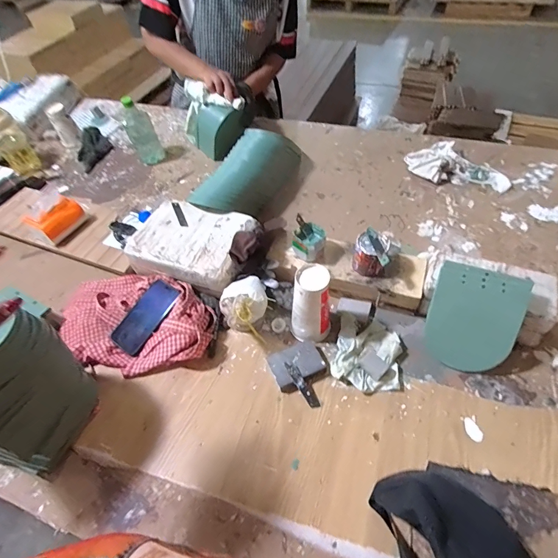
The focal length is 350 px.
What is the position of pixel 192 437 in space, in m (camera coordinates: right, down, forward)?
(-0.154, 0.282, 0.626)

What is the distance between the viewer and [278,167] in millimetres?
963

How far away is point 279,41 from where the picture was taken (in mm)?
1223

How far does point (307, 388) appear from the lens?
656 millimetres

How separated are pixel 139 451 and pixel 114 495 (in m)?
0.07

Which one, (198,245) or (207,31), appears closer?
(198,245)

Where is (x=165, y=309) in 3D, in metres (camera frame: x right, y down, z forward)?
(-0.249, 0.066, 0.772)

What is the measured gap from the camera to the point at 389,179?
1.04m

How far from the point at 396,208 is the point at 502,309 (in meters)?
0.44

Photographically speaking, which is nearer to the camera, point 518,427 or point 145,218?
point 518,427

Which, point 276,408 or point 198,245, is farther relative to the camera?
point 198,245

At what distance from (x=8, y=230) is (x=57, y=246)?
0.858 feet

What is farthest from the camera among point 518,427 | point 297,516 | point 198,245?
point 198,245

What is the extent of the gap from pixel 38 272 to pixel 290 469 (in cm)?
97.7

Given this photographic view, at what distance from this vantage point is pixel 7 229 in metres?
1.07

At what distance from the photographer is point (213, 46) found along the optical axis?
1.16m

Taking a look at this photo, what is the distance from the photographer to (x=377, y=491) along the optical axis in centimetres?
52.3

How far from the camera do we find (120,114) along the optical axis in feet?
4.83

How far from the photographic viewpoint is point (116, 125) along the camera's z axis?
54.64 inches

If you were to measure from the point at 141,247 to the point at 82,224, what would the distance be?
0.31 metres

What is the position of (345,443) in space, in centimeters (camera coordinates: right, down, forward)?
(11.3, 28.2, 60.2)

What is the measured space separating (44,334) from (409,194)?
0.92 meters

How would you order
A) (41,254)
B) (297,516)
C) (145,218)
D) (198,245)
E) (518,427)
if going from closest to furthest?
(297,516), (518,427), (198,245), (145,218), (41,254)
